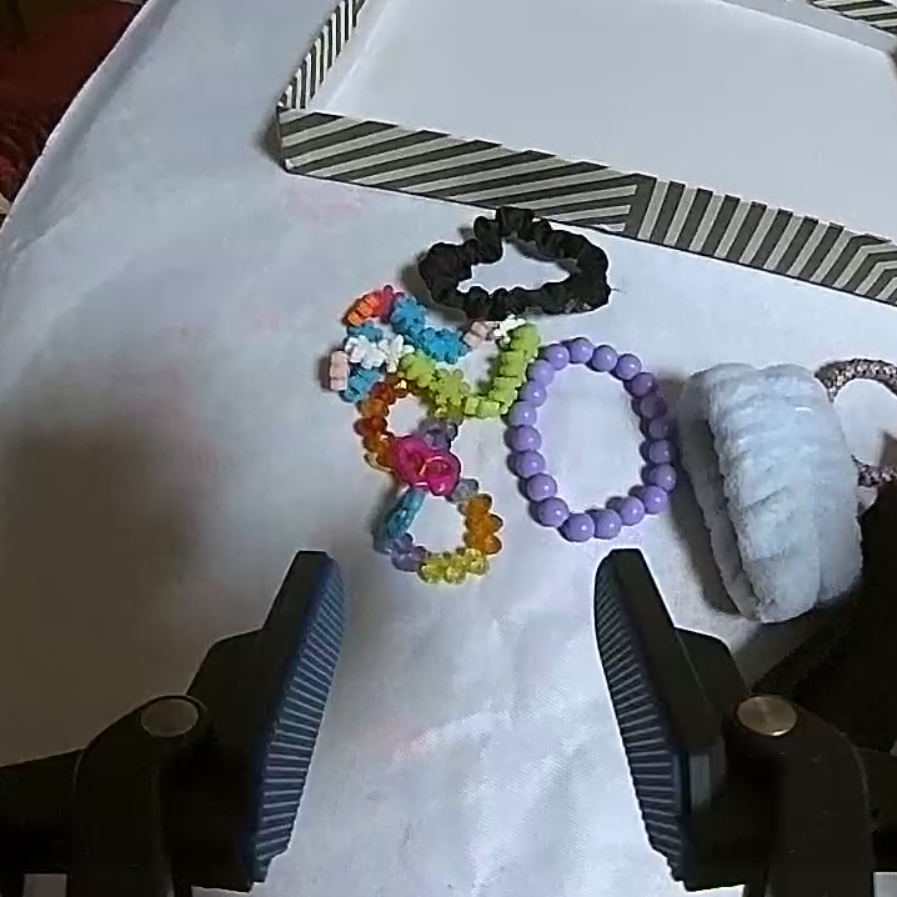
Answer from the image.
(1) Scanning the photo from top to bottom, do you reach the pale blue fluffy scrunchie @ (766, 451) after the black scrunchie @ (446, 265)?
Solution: yes
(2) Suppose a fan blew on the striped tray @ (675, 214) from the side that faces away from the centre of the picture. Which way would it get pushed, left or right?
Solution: left
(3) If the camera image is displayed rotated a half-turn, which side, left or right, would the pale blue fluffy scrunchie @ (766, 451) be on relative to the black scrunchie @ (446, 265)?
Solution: left
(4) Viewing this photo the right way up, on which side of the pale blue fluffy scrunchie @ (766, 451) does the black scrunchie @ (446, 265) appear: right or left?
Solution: left
